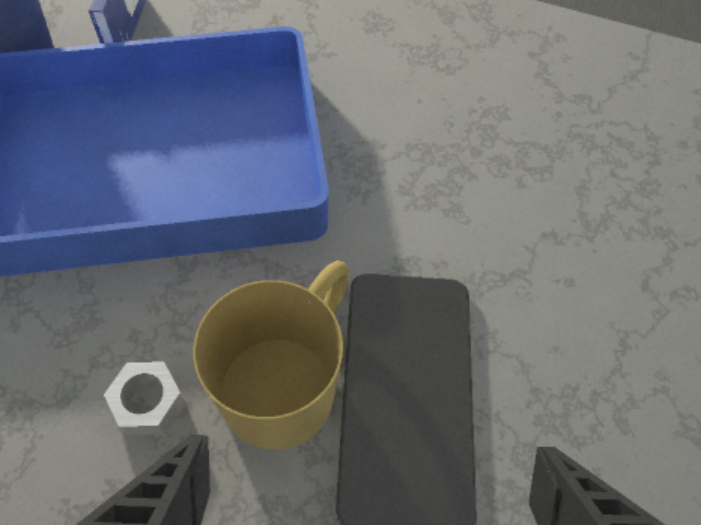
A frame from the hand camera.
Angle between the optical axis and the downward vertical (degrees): 30 deg
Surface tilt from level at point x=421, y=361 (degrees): 0 deg
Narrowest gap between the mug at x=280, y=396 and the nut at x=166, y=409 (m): 0.020 m
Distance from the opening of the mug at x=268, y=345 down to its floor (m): 0.070 m
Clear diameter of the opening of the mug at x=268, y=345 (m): 0.075 m
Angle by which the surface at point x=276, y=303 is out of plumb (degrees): 3 deg
